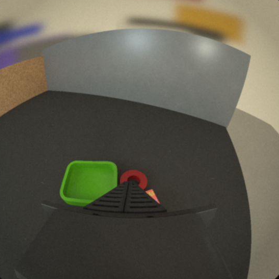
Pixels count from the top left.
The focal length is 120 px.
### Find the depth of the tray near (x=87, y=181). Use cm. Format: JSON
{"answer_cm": 27.8}

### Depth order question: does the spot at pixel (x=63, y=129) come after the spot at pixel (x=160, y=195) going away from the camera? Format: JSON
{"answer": true}

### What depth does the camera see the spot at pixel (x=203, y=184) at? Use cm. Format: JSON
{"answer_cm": 29.9}

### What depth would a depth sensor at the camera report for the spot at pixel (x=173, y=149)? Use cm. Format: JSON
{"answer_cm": 40.4}

